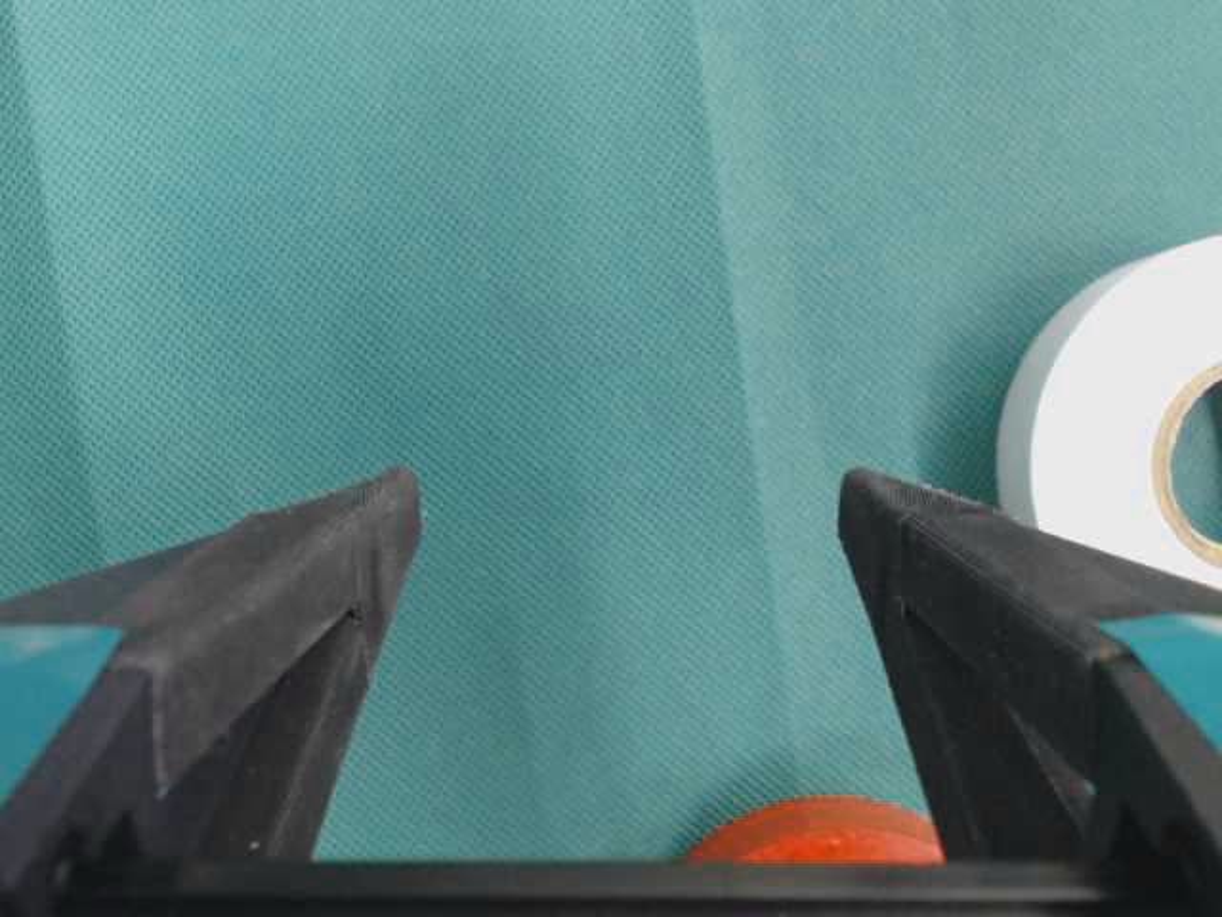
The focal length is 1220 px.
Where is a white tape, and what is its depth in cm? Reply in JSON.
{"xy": [1110, 381], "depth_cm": 19.6}
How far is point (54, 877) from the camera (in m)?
0.086
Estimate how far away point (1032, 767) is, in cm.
12.2
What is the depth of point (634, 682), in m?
0.215
